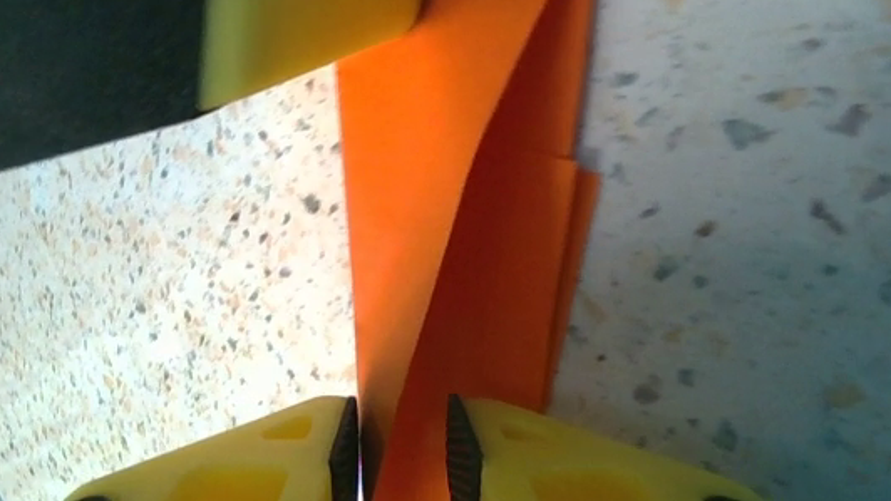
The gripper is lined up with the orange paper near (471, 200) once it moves 0 inches right and 1 inch up.
